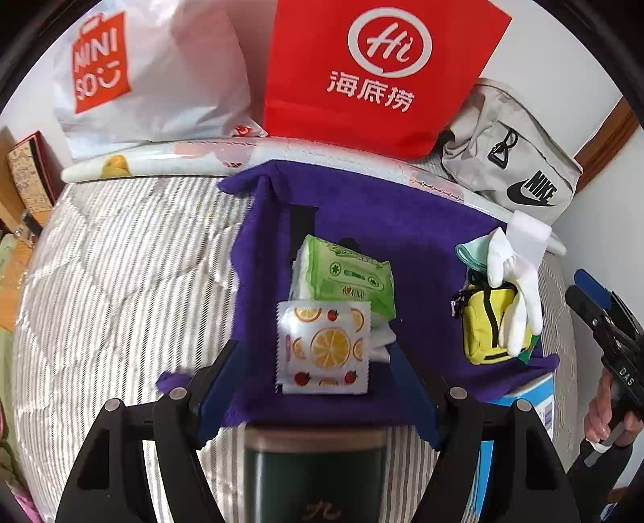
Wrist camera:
From the camera's point of view, which is nearer: the point at (528, 244) or the point at (193, 91)?
=> the point at (193, 91)
From the camera's point of view, which is nearer: the point at (328, 265) or the point at (408, 107)?
=> the point at (328, 265)
From the camera's point of view, which is nearer: the point at (420, 321) or the point at (210, 336)?
=> the point at (210, 336)
How far is the point at (275, 77) from where the picture was taken?
=> 0.193 m
distance the point at (328, 265) and the point at (210, 336)
=> 0.103 m
